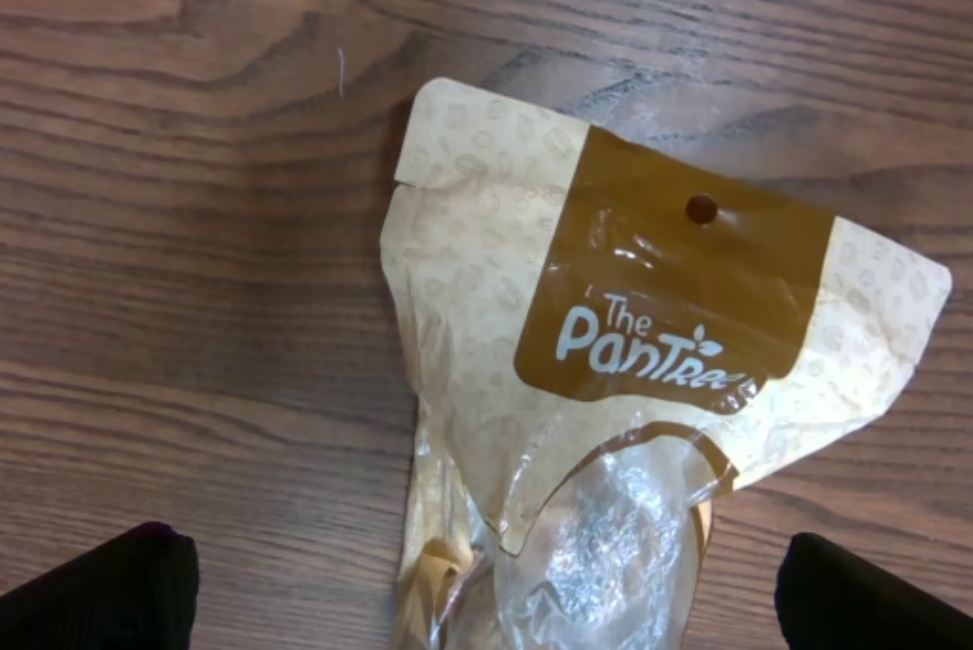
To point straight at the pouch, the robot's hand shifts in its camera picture up.
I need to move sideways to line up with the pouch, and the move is 4.6 cm to the right.
